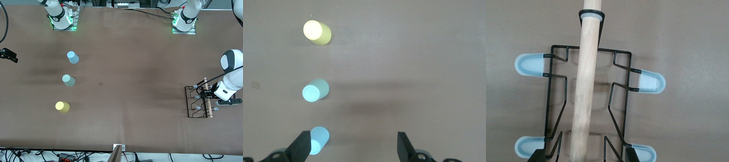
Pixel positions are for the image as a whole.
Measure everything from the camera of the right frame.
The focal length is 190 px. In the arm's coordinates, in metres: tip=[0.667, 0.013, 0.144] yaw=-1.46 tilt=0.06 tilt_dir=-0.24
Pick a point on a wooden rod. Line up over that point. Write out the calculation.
Wooden rod: pixel (582, 102)
Where the gripper would land: (585, 155)
Offset right in the image ~ 0.001 m
Offset up in the image ~ 0.050 m
Image right, in the arm's axes = (cos(yaw), sin(yaw)) = (cos(-1.46), sin(-1.46)) = (0.111, -0.994)
Image up, in the arm's axes = (-sin(yaw), cos(yaw)) = (0.994, 0.111)
Move = offset right * image right + offset up * image up = 0.001 * (0.111, -0.994) + 0.050 * (0.994, 0.111) = (0.050, 0.005) m
Goal = tip + move = (0.667, 0.013) + (0.050, 0.005) = (0.717, 0.018) m
Length of the move = sqrt(0.050**2 + 0.005**2) = 0.050 m
Lined up before the move (within 0.02 m)? 0.050 >= 0.02, so no
